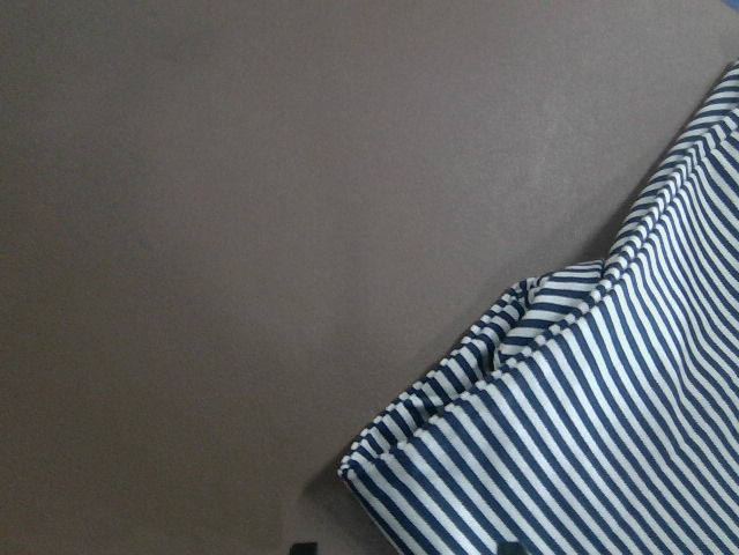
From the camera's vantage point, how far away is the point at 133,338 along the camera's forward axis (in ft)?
0.563

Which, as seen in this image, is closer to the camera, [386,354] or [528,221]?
[386,354]

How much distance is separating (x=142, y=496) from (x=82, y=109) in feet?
0.417

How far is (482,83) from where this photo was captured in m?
0.219

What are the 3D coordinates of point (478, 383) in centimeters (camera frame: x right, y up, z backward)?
(3.6, -3.4, -17.9)

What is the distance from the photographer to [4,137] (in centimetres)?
17.2

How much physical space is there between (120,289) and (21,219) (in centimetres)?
3.7

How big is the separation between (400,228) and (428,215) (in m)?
0.013

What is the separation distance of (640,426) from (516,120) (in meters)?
0.128

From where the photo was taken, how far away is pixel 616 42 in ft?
0.788

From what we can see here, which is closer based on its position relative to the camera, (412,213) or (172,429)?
(172,429)

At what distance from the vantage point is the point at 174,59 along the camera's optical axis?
189 mm

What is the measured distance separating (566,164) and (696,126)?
7.0 cm

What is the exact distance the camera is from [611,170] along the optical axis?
0.229 m

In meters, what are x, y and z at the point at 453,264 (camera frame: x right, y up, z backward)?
(0.031, 0.006, -0.203)

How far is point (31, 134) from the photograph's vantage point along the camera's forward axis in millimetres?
174

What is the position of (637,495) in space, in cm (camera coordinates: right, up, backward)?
(9.8, -7.8, -19.6)

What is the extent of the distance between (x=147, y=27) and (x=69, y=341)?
11.1cm

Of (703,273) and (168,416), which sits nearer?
(168,416)

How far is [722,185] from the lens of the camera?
0.234 meters

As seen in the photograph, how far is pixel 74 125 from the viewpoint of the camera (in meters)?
0.177
